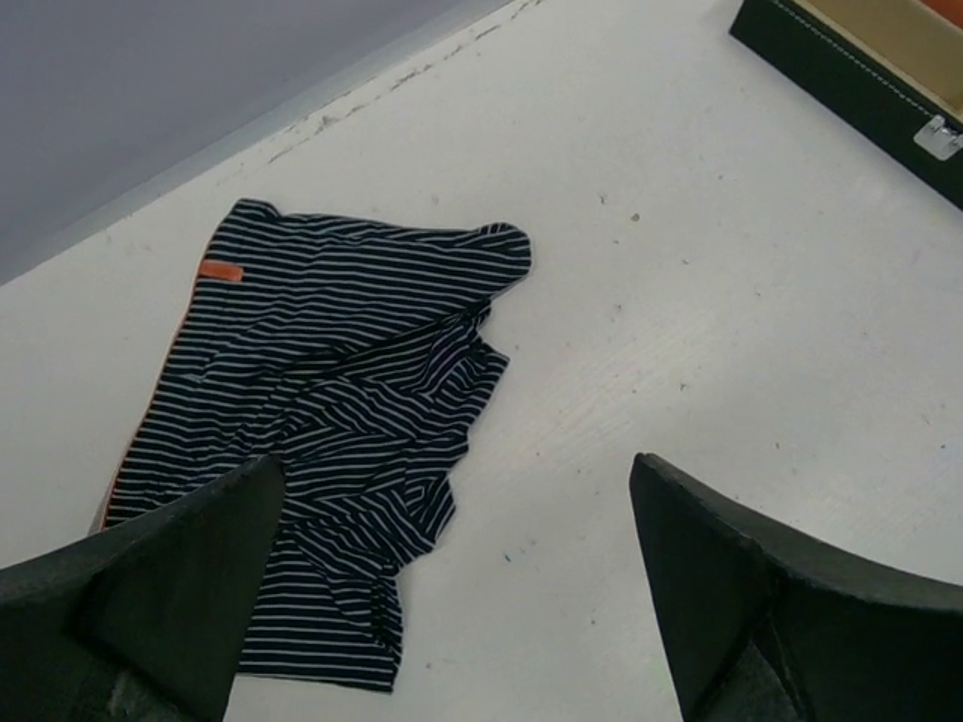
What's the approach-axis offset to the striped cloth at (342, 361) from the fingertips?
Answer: 18.1 centimetres more.
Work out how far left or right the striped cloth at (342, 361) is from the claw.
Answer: About 8.9 centimetres to the left.
